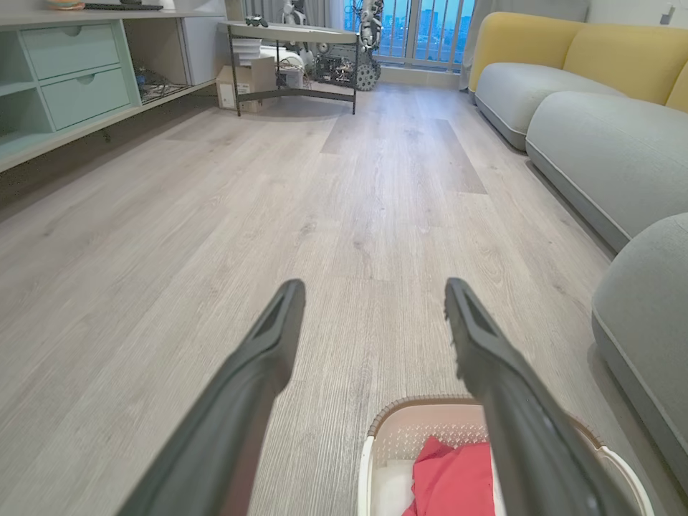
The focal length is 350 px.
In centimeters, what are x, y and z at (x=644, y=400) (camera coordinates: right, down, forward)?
(48.2, 23.2, 50.6)

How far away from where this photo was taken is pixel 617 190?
947 mm

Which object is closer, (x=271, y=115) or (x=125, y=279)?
(x=125, y=279)

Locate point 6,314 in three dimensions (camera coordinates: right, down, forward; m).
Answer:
(-0.728, 0.121, 0.804)

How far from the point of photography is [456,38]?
3.39 metres

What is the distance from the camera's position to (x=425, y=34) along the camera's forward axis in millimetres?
3432

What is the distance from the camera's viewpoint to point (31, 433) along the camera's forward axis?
0.59 metres

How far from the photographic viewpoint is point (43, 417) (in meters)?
0.61

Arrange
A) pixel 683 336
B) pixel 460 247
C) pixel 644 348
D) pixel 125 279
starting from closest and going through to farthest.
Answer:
pixel 683 336, pixel 644 348, pixel 125 279, pixel 460 247

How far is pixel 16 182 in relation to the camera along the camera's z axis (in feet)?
4.41

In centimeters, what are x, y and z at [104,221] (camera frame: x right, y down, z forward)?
(-72.3, -11.3, 112.3)

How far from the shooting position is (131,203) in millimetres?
1217

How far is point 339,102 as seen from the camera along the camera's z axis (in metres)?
2.54

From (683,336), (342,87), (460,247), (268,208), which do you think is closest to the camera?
(683,336)

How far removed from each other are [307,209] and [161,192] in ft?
1.71

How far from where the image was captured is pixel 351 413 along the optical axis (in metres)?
0.61

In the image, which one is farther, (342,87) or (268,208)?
(342,87)

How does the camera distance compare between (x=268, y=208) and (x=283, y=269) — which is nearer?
(x=283, y=269)

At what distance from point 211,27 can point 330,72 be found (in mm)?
1444

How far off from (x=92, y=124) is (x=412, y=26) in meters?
3.25

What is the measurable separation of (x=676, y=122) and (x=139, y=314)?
1.66 m

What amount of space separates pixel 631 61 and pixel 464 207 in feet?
4.81

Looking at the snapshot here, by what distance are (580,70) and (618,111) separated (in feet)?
4.66
